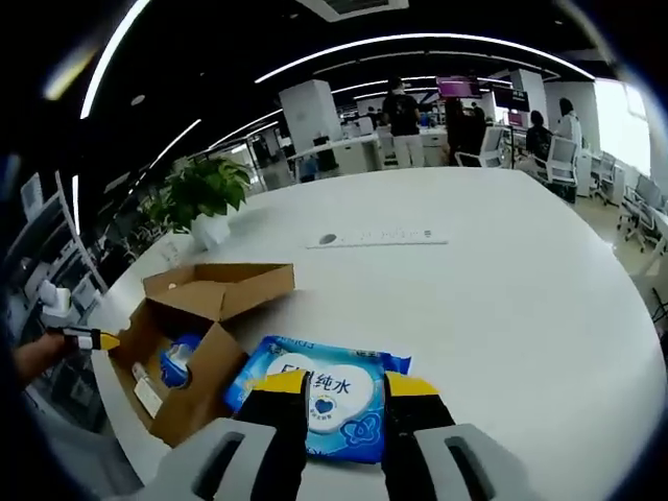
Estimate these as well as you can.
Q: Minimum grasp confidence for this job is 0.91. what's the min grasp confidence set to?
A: The minimum grasp confidence is 0.91.
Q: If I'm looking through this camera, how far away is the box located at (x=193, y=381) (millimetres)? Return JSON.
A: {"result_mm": 162}
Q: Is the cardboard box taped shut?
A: No, its flaps are open and you can see inside.
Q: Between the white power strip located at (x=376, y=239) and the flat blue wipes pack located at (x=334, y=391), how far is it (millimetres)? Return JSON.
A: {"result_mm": 321}
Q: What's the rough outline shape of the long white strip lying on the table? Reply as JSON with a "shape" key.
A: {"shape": "rectangle"}
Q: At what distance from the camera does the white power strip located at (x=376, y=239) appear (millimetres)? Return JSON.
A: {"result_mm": 439}
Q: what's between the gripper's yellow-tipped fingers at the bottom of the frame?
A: A blue pack with white labelling
